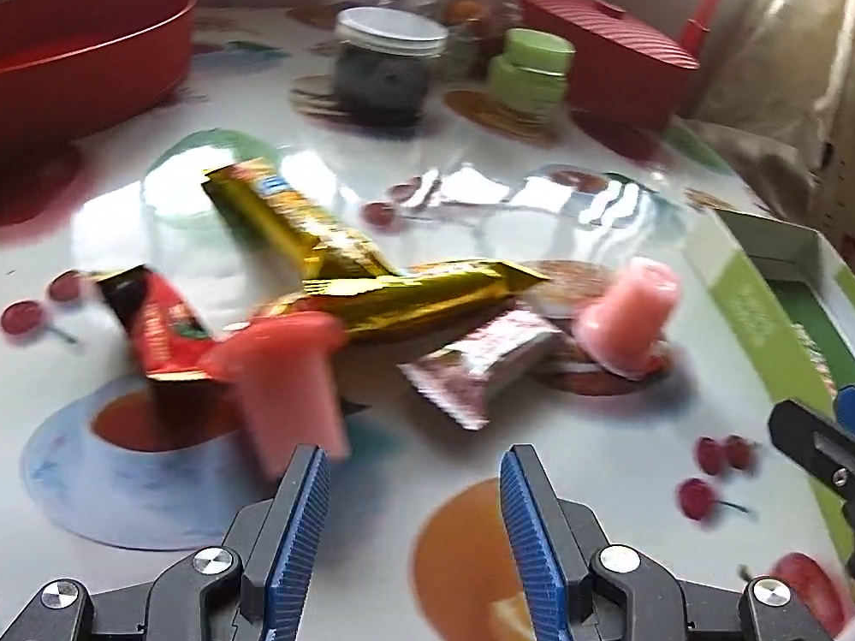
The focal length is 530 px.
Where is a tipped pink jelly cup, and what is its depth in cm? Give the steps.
Location: (289, 390)
Edge pixels: (260, 316), (335, 460)
Size in pixels = sqrt((335 - 260)^2 + (460 - 316)^2) = 162 px
True size ≈ 4.7 cm
Depth = focal length * true size / size in pixels = 530 * 4.7 / 162 = 15.4 cm
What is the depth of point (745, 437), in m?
0.215
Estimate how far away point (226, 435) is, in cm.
16.6
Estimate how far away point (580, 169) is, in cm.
34.4
